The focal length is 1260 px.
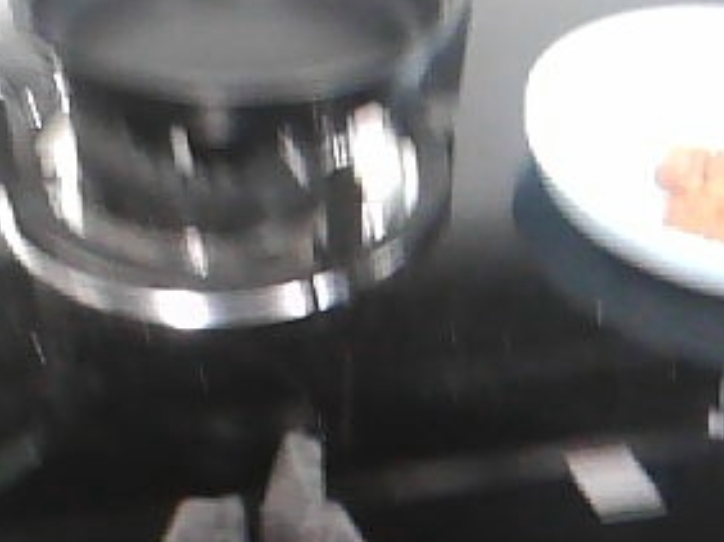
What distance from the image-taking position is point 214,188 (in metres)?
0.453

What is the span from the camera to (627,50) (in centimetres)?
59.8

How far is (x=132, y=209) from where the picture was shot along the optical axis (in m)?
0.460

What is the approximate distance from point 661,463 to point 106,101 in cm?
21.3

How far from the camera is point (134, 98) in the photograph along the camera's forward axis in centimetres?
40.5

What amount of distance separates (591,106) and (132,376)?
255 millimetres

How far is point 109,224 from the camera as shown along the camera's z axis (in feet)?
1.517

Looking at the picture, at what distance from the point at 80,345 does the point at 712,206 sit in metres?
0.246

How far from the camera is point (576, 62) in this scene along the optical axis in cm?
57.7

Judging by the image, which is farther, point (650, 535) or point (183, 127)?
point (183, 127)

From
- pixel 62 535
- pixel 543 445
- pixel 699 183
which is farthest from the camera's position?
pixel 699 183

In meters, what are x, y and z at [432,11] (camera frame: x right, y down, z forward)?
(0.026, -0.095, 0.468)

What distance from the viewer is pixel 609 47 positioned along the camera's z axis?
594 millimetres

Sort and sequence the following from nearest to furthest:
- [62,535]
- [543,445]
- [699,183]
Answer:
1. [62,535]
2. [543,445]
3. [699,183]

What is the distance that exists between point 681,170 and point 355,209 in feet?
0.539

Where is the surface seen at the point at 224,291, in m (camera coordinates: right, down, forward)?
(-0.048, 0.007, 0.438)

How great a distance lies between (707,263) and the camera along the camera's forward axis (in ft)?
1.486

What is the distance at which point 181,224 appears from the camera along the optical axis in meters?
0.457

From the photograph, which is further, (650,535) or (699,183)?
(699,183)

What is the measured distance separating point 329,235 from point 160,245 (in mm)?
66

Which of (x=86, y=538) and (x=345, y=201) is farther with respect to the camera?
(x=345, y=201)

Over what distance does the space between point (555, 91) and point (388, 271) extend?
0.136 metres

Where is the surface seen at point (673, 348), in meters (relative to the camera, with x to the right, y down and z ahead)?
(0.108, 0.027, 0.446)
